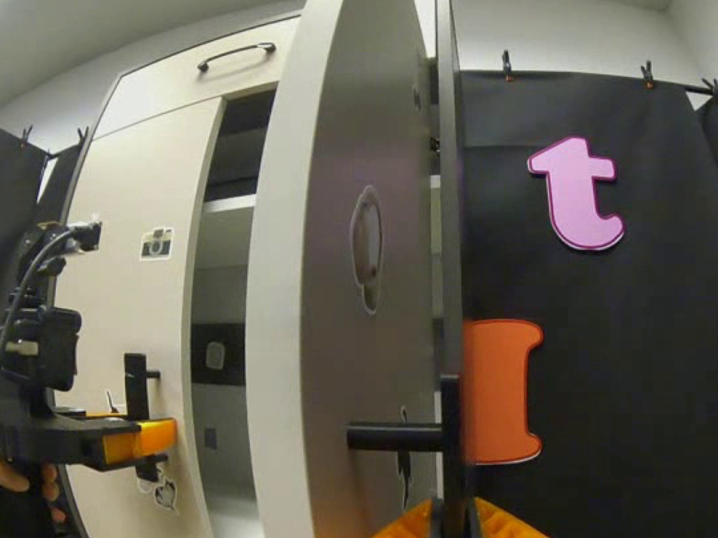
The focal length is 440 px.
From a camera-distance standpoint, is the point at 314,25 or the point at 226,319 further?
the point at 226,319

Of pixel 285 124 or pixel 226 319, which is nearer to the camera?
pixel 285 124

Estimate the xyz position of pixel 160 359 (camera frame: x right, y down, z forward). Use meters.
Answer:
(-0.195, 0.092, 0.373)

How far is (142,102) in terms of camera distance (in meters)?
0.503

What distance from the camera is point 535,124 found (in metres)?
0.844

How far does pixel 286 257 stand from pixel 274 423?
4.4 cm

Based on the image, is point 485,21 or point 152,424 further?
point 485,21

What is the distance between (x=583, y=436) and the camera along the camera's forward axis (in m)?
0.647

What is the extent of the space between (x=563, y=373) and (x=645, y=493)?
0.334 metres

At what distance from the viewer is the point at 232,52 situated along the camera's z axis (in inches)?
18.84

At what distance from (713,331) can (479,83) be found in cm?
82.8

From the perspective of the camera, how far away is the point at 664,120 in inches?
29.82

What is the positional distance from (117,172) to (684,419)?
1025 mm

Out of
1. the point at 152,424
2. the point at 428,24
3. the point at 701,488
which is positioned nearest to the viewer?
the point at 152,424

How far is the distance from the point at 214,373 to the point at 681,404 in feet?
2.883

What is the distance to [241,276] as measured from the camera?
0.757 m

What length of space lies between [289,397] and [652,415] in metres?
0.805

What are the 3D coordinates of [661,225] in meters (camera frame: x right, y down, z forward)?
(0.598, -0.116, 0.700)

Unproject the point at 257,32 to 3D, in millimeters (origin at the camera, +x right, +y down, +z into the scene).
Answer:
(-159, -373, 501)

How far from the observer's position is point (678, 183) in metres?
0.709

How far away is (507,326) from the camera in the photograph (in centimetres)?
74.8

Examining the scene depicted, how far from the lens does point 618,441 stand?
0.620m

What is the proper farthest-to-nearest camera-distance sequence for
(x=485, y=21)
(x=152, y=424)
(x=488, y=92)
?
1. (x=485, y=21)
2. (x=488, y=92)
3. (x=152, y=424)
